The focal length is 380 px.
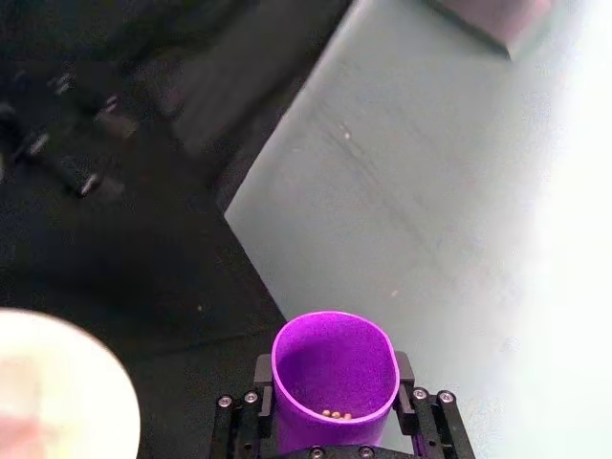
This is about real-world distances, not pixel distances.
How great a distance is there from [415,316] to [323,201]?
0.317m

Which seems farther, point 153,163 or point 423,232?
point 423,232

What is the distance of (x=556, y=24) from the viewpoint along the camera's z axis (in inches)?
24.13

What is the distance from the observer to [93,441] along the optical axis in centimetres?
22.3

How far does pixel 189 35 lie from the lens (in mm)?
764

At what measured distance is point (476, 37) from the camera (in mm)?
687

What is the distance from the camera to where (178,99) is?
0.843 m

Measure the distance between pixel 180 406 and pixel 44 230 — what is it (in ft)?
0.720

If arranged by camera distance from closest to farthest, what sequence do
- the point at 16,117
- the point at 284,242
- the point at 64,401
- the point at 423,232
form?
the point at 64,401
the point at 16,117
the point at 423,232
the point at 284,242

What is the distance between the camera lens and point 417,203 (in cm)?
72.5

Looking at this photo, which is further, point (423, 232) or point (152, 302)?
point (423, 232)

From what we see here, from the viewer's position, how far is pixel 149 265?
1.397 feet

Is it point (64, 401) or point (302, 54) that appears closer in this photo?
point (64, 401)

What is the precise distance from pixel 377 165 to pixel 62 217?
573mm

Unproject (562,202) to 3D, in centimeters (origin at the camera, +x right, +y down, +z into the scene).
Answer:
(40.6, -4.4, 58.8)

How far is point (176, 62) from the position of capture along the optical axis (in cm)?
79.2

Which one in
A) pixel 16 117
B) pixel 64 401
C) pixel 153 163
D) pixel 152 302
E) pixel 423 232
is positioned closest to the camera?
pixel 64 401

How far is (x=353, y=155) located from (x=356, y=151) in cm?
1.0

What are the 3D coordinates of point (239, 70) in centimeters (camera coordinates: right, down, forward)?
(-14.7, -35.7, 83.9)

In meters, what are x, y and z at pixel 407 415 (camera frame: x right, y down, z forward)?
(0.037, 0.068, 0.137)

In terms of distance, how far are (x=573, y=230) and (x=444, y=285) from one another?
0.218 m

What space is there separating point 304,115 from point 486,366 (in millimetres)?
652

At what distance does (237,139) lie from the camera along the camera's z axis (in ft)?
2.835
